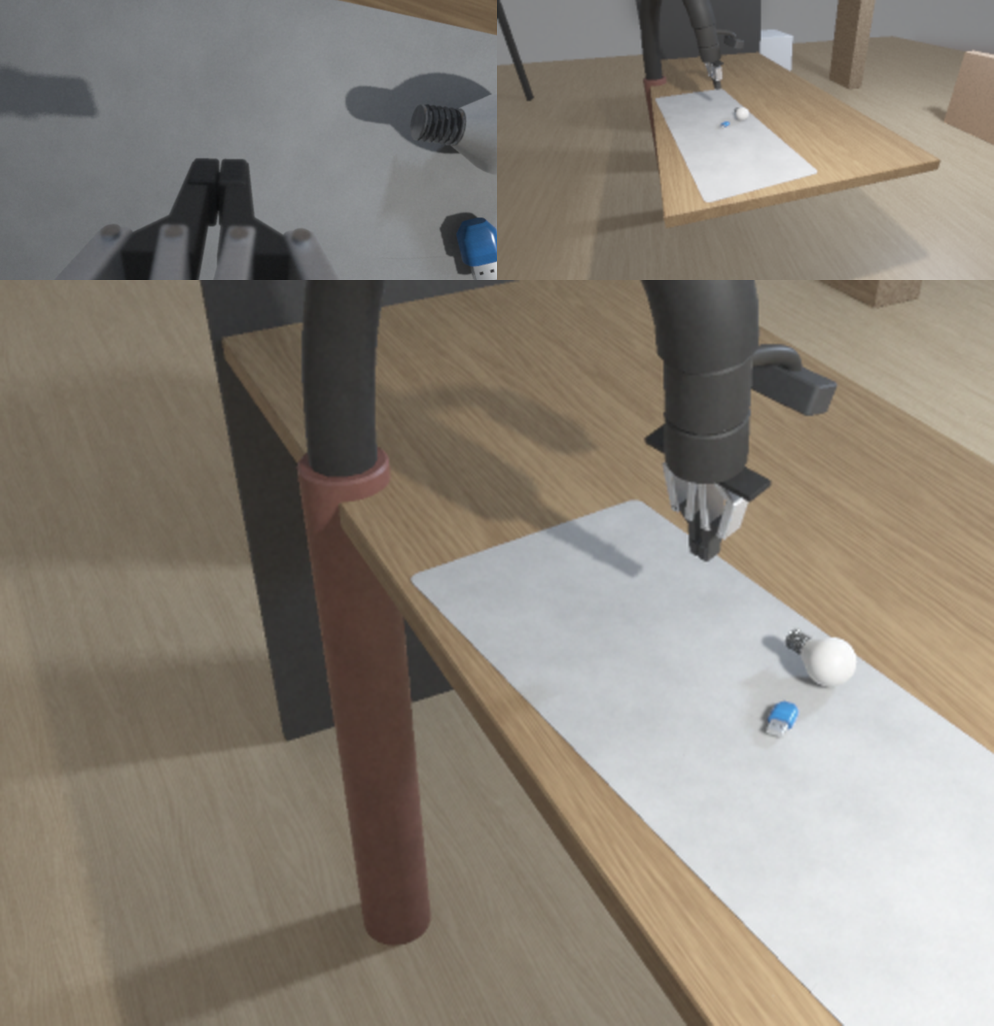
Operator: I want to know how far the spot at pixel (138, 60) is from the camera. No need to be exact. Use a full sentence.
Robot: The picture puts the spot at pixel (138, 60) at a depth of 19 centimetres.
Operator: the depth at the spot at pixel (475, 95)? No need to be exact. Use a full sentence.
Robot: Looking through the camera, the spot at pixel (475, 95) is about 18 centimetres away.
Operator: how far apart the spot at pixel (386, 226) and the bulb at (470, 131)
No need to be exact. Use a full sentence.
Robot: Between the spot at pixel (386, 226) and the bulb at (470, 131), the distance is 7 centimetres.
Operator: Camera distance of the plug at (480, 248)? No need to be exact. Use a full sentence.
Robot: As far as I can tell, the plug at (480, 248) is 18 centimetres from the camera.
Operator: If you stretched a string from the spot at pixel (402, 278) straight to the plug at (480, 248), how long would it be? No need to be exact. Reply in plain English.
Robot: Straight-line distance, the spot at pixel (402, 278) to the plug at (480, 248): 4 centimetres.
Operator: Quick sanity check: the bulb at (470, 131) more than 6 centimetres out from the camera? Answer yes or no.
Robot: yes
